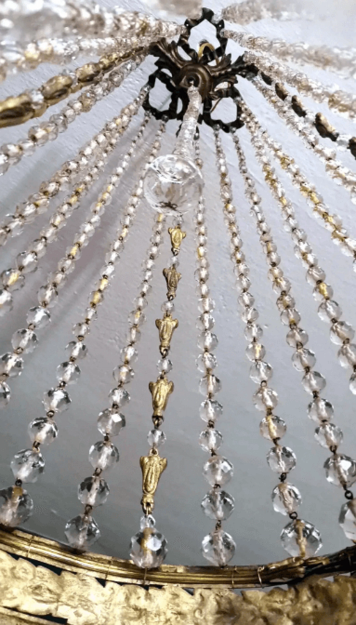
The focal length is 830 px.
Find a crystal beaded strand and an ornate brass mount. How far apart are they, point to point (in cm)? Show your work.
Crystal beaded strand: at (210, 406), depth: about 45.9 cm
Ornate brass mount: at (198, 74), depth: about 56.9 cm
Gap across the image: about 21.6 cm
Depth gap = 56.9 - 45.9 = 11.0 cm
Straight-line distance = sqrt(gap across the image^2 + depth gap^2) = sqrt(21.6^2 + 11.0^2) = 24.2 cm
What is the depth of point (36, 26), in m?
0.361
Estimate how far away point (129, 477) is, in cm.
73.0
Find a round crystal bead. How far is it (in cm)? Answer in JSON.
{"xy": [148, 548], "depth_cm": 41.5}
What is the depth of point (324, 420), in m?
0.430
